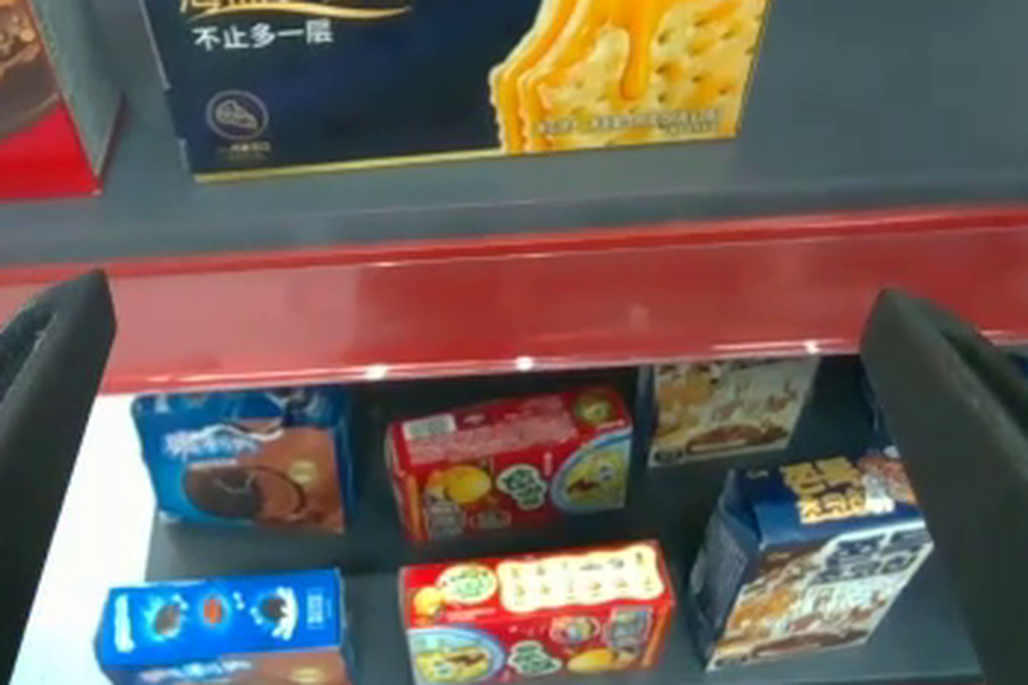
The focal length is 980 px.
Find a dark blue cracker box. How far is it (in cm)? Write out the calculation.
Location: (217, 648)
Edges: (99, 658), (343, 638)
Apparent span = sqrt((343 - 99)**2 + (658 - 638)**2) = 245 px
Actual span ~ 12.4 cm
Distance from the camera = focal length * actual span / apparent span = 980 * 12.4 / 245 = 49.6 cm
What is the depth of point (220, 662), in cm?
49.5
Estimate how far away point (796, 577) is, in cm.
49.2
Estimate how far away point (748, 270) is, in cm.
25.4
